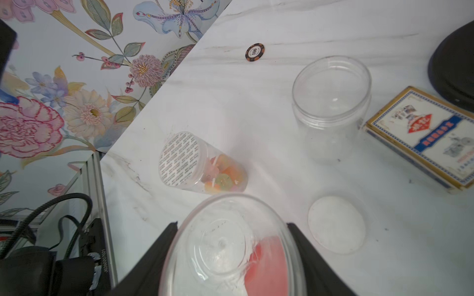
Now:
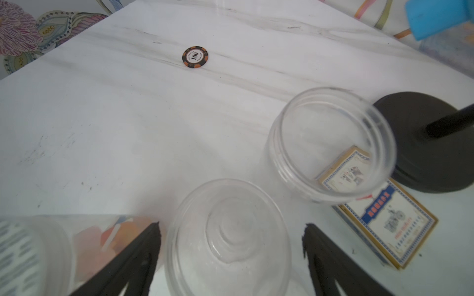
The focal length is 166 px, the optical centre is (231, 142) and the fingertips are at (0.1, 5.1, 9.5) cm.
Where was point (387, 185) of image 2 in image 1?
[451, 115]
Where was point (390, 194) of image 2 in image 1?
[455, 123]
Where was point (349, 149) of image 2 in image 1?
[403, 90]
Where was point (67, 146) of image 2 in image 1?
[185, 128]
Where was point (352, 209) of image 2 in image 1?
[404, 141]
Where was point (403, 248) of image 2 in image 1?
[468, 170]
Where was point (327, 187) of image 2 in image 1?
[375, 126]
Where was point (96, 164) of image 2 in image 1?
[201, 136]
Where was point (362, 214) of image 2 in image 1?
[415, 144]
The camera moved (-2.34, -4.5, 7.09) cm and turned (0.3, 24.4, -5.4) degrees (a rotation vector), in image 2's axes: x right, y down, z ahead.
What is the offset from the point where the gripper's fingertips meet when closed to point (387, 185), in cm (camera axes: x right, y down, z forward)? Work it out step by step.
Same point in image 1: (451, 115)
Lens distortion: small
Corrected for the turn = (451, 115) rotated by (-0.3, -24.4, 5.4) degrees = (322, 136)
Shift in x = 322 - 387 = -65 px
Pixels from centre = 322 - 231 = 91 px
Depth = (focal length * move right - pixels from centre * move ahead) / shift = (166 * (-2.34) - 91 * 7.09) / (-65) = (-388.44 - 645.19) / (-65) = -1033.63 / (-65) = 15.9 cm
Right of the camera: about 15.0 cm
Down from the camera: about 3.9 cm
From the fingertips = (right, down, depth) - fingertips = (15.0, 3.9, 15.9) - (0.1, 5.1, 9.5) = (14.9, -1.2, 6.4) cm
Between the fingers? no
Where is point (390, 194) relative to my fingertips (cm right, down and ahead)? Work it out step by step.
Same point in image 1: (455, 123)
Lens distortion: small
Corrected for the turn = (455, 123) rotated by (-0.3, -24.4, 5.4) degrees = (324, 142)
Shift in x = 324 - 390 = -66 px
Pixels from centre = 324 - 231 = 93 px
Depth = (focal length * move right - pixels from centre * move ahead) / shift = (166 * (-2.34) - 93 * 7.09) / (-66) = (-388.44 - 659.37) / (-66) = -1047.81 / (-66) = 15.9 cm
Right of the camera: about 15.3 cm
Down from the camera: about 4.8 cm
From the fingertips = (right, down, depth) - fingertips = (15.3, 4.8, 15.9) - (0.1, 5.1, 9.5) = (15.2, -0.3, 6.4) cm
Between the fingers? no
